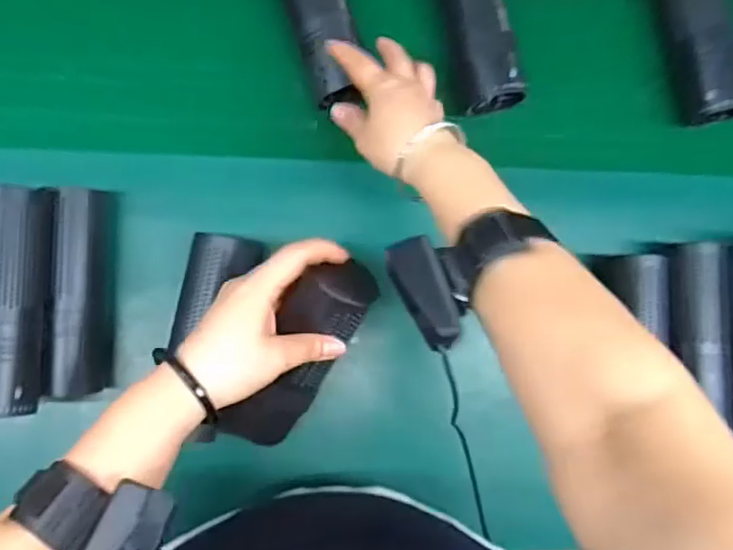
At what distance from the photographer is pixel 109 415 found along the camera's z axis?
0.350 m

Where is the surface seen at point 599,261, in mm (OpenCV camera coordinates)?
(208, -12, 575)

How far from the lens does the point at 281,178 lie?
2.249 ft

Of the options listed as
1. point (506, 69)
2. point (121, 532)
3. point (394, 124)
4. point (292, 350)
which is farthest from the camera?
point (506, 69)

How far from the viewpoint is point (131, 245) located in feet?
2.192

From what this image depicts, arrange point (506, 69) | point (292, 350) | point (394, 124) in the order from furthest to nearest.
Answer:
point (506, 69)
point (394, 124)
point (292, 350)

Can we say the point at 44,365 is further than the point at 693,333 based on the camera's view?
No

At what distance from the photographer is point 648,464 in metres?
0.285

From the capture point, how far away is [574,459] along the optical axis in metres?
0.314

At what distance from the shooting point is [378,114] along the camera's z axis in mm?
461

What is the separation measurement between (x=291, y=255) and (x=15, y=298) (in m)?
0.210

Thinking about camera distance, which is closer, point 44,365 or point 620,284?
point 44,365

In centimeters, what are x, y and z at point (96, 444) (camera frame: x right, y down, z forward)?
(-14.8, 9.3, 33.7)

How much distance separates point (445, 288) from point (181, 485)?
304mm

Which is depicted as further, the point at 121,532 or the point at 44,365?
the point at 44,365

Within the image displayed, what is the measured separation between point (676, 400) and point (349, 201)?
16.95 inches

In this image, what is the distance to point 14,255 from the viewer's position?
0.442 meters

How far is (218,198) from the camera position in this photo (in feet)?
2.276

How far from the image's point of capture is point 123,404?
35.4 cm

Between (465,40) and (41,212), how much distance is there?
1.256 ft

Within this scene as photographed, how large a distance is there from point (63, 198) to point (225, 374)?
0.217 m

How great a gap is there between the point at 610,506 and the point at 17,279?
1.336 ft

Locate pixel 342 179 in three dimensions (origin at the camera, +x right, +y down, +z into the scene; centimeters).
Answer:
(-2.6, -10.2, 66.9)
